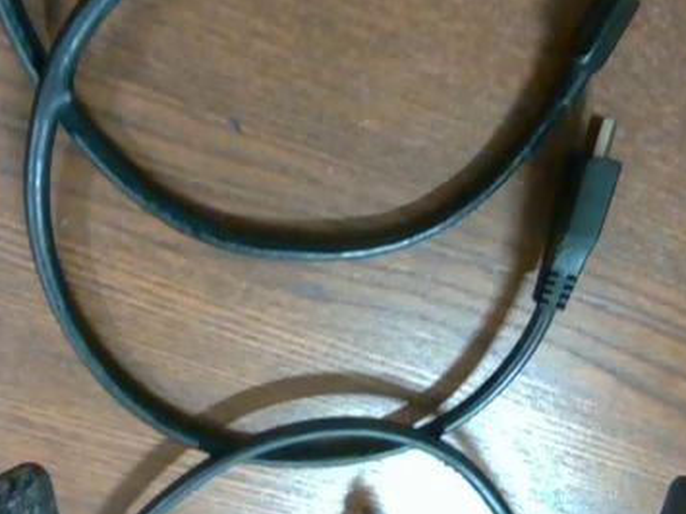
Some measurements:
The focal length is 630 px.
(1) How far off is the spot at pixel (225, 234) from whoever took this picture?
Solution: Approximately 163 millimeters
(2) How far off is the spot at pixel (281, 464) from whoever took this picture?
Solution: Approximately 185 millimeters
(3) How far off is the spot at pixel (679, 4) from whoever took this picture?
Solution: Approximately 162 millimeters
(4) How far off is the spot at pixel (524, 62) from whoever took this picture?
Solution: Approximately 162 millimeters
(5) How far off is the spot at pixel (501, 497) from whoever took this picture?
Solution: Approximately 199 millimeters
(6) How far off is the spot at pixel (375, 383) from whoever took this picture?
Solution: Approximately 185 millimeters
